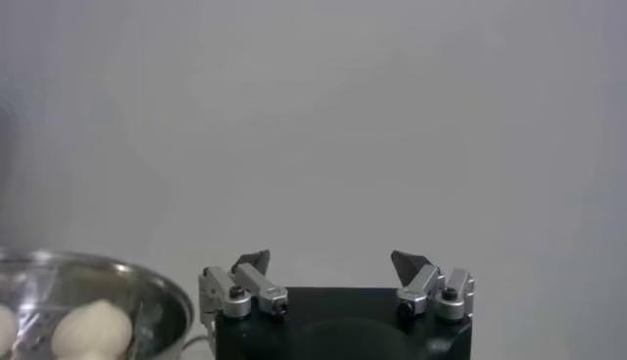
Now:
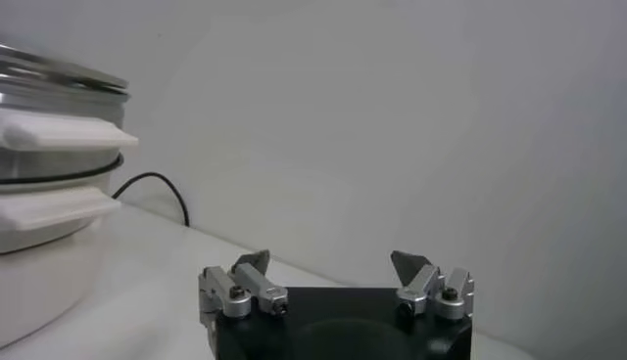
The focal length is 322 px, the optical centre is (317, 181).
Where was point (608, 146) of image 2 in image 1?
out of view
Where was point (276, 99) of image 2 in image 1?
[331, 277]
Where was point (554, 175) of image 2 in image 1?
out of view
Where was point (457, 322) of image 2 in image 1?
on the gripper
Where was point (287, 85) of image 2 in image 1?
[342, 264]
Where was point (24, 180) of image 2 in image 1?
out of view
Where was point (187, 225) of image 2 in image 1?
out of view
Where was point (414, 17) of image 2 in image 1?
[474, 215]
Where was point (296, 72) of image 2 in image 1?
[351, 253]
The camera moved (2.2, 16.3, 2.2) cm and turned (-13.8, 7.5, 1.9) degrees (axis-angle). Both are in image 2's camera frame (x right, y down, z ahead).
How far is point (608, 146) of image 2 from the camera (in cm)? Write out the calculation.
In image 1: out of view, so can't triangulate
Depth ≈ 39.6 cm
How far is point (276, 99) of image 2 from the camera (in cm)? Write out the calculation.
In image 1: (331, 277)
Lens distortion: small
Corrected for the turn = (331, 277) rotated by (13.8, -7.5, -1.9) degrees = (291, 197)
Disparity in y = 197 − 99 = 98 px
Pixels from centre = 197 − 181 = 16 px
Depth = (focal length × move down − pixels from centre × move ahead) / disparity = (322 × 16.3 − 16 × 2.2) / 98 = (5248.6 − 35.2) / 98 = 5213.4 / 98 = 53.2 cm
